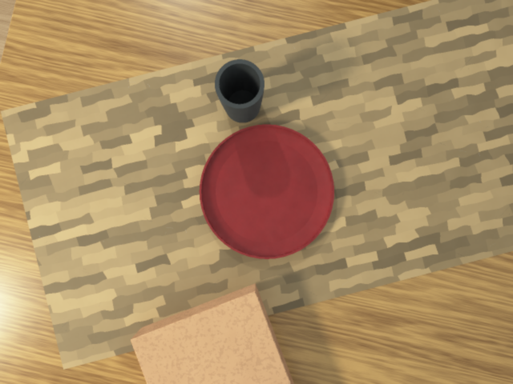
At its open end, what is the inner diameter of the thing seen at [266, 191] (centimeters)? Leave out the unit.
15
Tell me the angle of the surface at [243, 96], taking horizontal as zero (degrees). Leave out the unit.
0
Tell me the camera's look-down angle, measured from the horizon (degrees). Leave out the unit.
88
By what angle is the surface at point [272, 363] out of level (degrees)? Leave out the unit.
0
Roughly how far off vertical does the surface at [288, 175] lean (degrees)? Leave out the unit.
90
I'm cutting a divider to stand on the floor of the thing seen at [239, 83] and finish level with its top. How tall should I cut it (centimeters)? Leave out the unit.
7
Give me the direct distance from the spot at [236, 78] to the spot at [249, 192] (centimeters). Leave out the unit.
12
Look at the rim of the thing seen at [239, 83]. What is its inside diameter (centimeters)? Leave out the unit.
4
